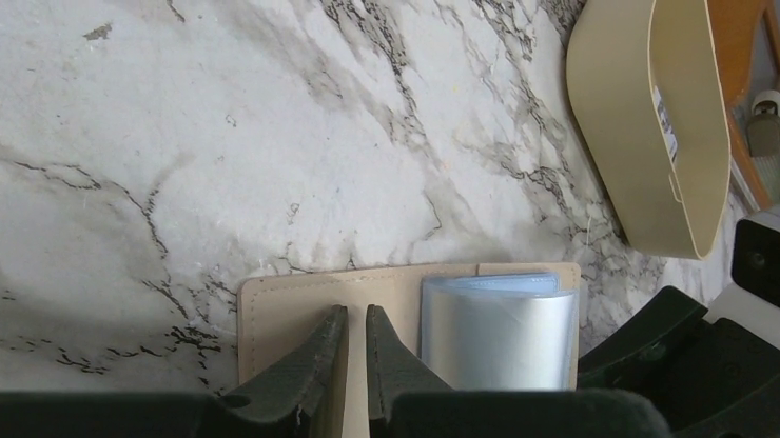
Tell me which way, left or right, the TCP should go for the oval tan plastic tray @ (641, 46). Should be right.
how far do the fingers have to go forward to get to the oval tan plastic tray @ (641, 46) About 124 millimetres, forward only.
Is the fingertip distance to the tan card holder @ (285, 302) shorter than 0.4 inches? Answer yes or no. no
